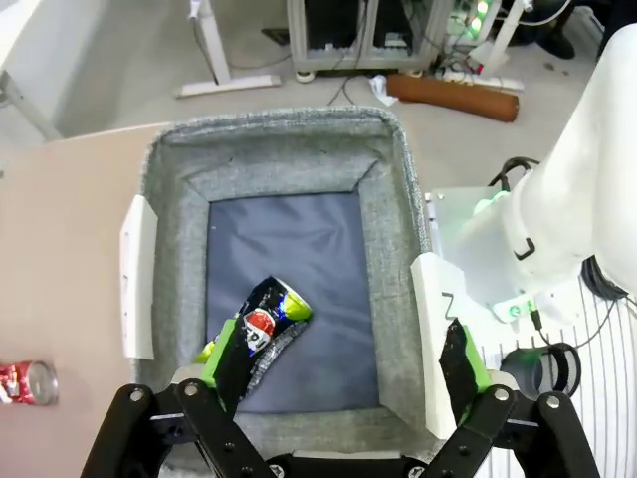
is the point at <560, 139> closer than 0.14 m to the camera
no

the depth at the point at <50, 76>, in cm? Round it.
144 cm

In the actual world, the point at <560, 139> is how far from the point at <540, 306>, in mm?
298 mm

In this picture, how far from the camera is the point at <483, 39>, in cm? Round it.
145 cm

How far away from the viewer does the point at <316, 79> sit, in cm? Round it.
144 cm

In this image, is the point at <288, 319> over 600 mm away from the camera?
no

